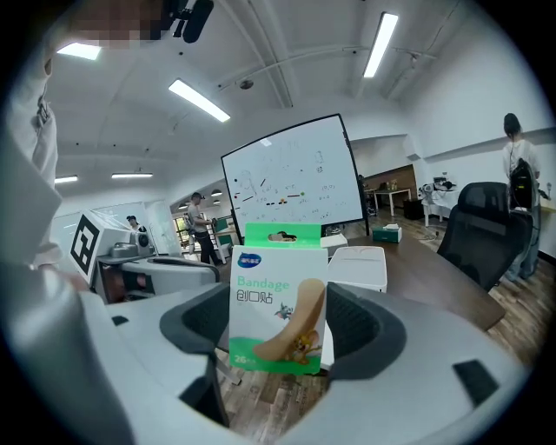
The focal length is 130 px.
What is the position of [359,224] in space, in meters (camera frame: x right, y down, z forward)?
(2.275, 0.111, 3.276)

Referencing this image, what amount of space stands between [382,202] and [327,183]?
14.487 feet

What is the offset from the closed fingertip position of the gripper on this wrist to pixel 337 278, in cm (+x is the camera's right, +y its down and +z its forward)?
(19.7, 12.9, 26.4)

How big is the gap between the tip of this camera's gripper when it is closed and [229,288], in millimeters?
36

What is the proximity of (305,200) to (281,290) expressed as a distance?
1033 mm

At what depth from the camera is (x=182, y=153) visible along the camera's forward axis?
356.3cm

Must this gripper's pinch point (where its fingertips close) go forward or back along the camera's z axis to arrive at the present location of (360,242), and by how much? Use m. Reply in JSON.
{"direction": "forward", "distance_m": 0.613}

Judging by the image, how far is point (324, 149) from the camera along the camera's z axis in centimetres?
93.1

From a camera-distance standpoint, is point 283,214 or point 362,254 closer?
point 362,254

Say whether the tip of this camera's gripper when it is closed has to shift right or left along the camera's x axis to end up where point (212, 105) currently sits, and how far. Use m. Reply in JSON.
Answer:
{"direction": "left", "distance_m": 0.977}

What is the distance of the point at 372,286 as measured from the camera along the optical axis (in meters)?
0.286

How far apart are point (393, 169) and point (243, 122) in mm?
4308

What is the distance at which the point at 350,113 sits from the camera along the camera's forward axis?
2307 millimetres

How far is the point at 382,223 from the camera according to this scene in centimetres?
279.2

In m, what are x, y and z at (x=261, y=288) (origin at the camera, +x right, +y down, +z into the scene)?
(-0.010, 0.046, 0.083)

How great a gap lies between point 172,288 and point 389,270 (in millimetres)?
644

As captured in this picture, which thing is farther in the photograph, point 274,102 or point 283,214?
point 274,102

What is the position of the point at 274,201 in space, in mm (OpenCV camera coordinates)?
(-26, -174, 1154)

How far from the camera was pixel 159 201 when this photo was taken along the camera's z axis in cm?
410.5

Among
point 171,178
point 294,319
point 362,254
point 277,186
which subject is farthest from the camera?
point 171,178

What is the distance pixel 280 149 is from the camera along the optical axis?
1.037m

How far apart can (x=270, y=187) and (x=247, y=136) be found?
8.939 feet

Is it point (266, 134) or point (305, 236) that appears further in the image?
point (266, 134)

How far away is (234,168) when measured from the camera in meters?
1.214

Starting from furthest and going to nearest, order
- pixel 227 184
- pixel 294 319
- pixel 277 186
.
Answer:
pixel 227 184 > pixel 277 186 > pixel 294 319

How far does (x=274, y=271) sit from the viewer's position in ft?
0.282

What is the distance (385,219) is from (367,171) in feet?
4.792
